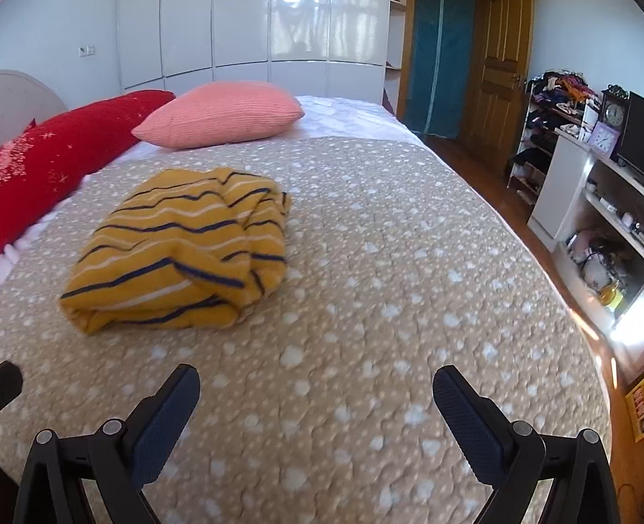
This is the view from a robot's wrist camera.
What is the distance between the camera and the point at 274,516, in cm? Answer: 12.1 centimetres
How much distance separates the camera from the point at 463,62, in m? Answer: 2.316 metres
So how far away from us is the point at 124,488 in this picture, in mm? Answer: 35 millimetres
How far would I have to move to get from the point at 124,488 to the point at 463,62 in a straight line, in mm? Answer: 3638 millimetres
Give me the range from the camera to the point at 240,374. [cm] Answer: 19.6 centimetres
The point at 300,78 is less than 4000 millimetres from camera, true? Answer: Yes
